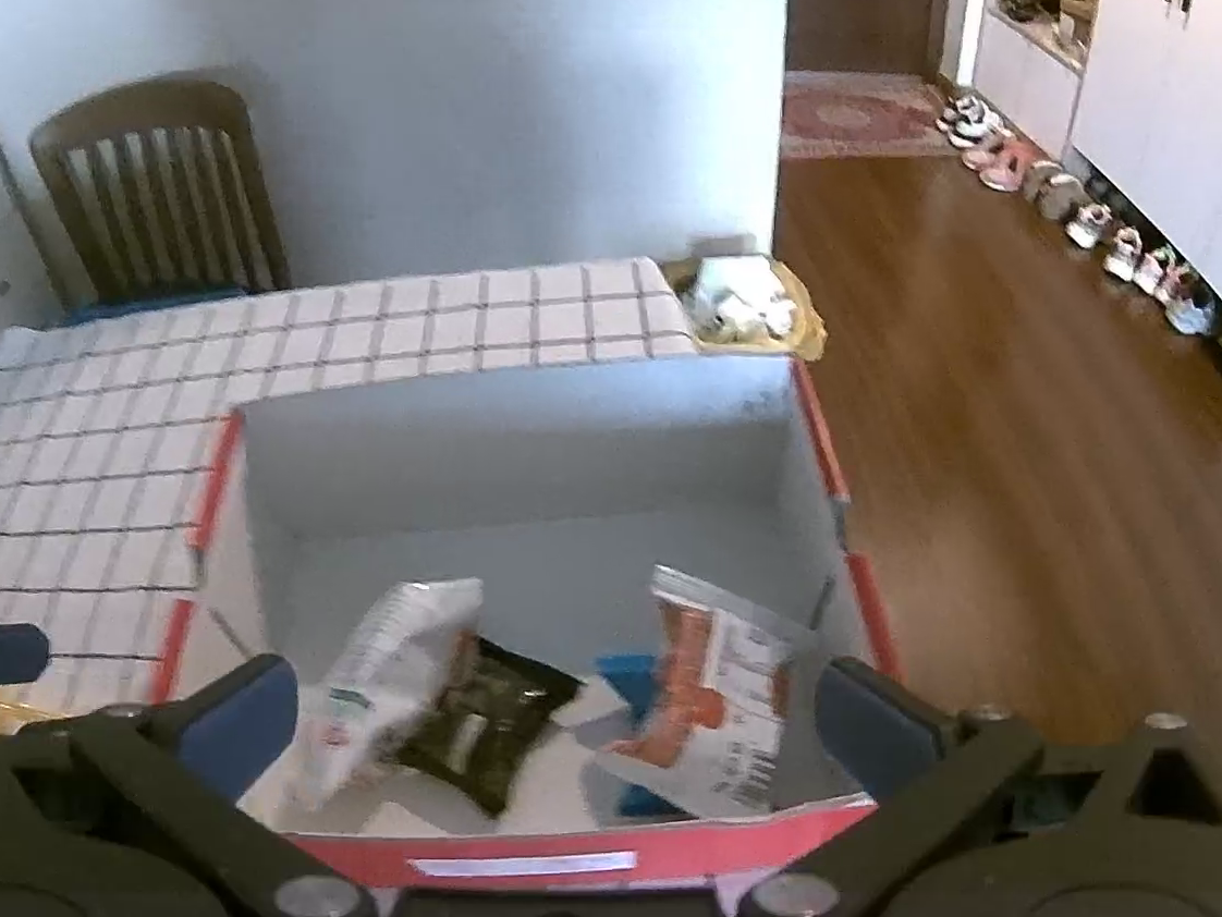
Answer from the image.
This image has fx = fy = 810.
Query: For my lab report, what is the width of the white packet near (387, 679)? (Unit: m) Digits only.
Result: 0.045
